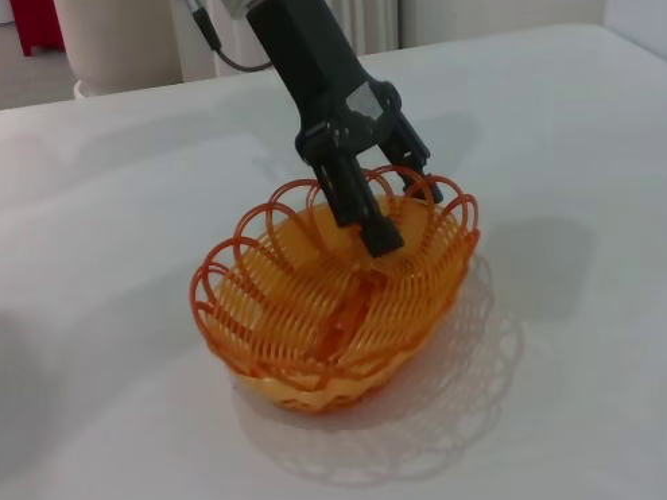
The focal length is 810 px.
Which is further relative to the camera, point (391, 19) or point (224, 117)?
point (391, 19)

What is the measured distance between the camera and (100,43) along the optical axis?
155.7 centimetres

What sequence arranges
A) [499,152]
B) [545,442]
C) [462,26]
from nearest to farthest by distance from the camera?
1. [545,442]
2. [499,152]
3. [462,26]

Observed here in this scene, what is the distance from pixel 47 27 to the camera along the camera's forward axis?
2195 millimetres

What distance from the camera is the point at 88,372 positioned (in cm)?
38.4

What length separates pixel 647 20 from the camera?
68.8cm

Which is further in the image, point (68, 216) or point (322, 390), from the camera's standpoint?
point (68, 216)

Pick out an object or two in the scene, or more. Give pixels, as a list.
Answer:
- basket (309, 316)

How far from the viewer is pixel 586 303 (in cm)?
40.2

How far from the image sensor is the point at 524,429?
33.6 centimetres

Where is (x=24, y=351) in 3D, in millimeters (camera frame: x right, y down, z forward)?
(-152, 50, 401)

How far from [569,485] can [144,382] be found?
0.188 metres

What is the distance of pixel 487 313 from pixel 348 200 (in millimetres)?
91

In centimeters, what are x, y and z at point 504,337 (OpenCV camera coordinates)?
(8.0, 4.1, 38.5)

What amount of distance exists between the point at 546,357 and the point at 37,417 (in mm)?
228

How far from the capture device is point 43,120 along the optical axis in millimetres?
658

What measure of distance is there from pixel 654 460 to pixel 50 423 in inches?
9.76

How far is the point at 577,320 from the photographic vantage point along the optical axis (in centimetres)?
39.2
